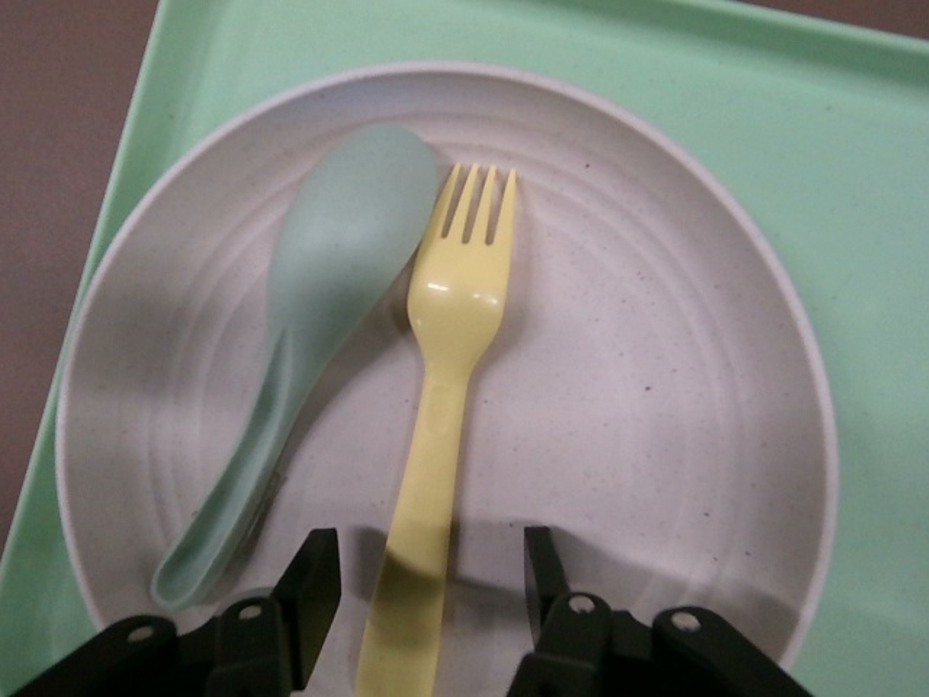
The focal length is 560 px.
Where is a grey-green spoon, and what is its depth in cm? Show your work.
Pixel: (312, 318)
Endpoints: (163, 606), (402, 129)
Span in pixels = sqrt((402 - 163)**2 + (606 - 129)**2) = 534 px
Physical span ~ 14.8 cm
Depth = focal length * physical span / span in pixels = 560 * 14.8 / 534 = 15.5 cm
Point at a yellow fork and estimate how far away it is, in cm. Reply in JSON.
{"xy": [443, 436], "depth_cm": 15.5}
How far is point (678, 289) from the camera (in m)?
0.146
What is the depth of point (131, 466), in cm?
16.3
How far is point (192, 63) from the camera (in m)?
0.174
